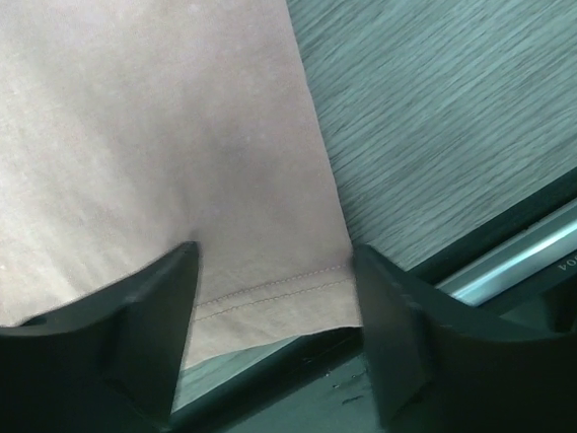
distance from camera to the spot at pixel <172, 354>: 10.4 cm
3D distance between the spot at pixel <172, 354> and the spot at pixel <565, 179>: 14.3 cm
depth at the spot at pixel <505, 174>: 14.1 cm
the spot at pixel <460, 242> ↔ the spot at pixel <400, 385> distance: 8.0 cm
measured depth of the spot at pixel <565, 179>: 14.1 cm
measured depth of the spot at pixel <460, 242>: 15.1 cm
